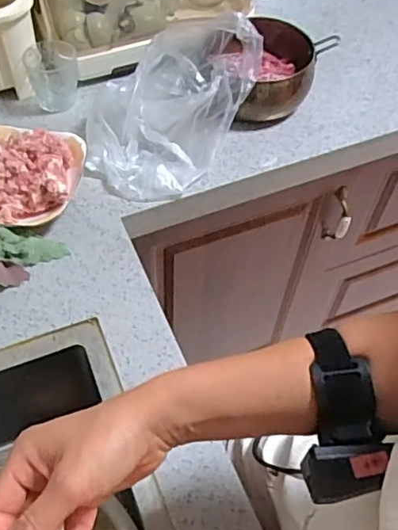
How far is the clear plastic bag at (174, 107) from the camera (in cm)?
76.3
